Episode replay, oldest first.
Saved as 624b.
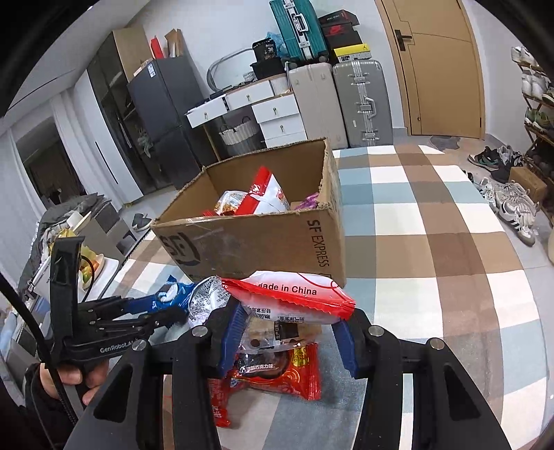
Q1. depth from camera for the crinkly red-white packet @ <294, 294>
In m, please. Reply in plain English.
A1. 0.09 metres, roughly.

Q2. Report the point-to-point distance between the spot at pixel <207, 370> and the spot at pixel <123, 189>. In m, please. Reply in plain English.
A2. 4.04 metres or so.

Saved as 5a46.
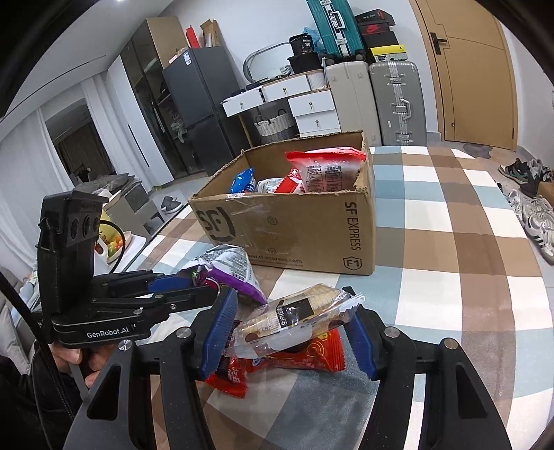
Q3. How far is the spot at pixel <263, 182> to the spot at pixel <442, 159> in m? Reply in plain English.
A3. They're about 0.42 metres apart.

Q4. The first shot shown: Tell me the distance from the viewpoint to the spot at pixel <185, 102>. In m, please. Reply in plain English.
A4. The camera is 1.76 metres from the spot at pixel <185, 102>.

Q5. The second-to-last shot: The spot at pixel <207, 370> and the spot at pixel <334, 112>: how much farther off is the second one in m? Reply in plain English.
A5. Estimated 1.40 metres.

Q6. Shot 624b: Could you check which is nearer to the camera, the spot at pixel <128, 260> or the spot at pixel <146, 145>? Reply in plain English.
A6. the spot at pixel <128, 260>

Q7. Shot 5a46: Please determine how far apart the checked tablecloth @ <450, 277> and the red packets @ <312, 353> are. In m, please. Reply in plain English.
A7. Just about 0.18 metres.

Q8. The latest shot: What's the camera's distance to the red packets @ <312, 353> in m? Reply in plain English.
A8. Roughly 0.15 metres.

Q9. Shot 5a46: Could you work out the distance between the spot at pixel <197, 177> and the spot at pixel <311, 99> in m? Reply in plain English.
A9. It comes to 2.05 metres.

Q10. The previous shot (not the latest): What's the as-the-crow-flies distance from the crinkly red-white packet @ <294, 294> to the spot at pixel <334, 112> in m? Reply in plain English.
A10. Roughly 1.76 metres in a straight line.

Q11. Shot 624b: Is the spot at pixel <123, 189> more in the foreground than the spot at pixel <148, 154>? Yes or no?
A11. No.

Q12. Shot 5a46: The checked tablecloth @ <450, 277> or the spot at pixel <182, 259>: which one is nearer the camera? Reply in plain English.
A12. The checked tablecloth @ <450, 277> is nearer the lens.

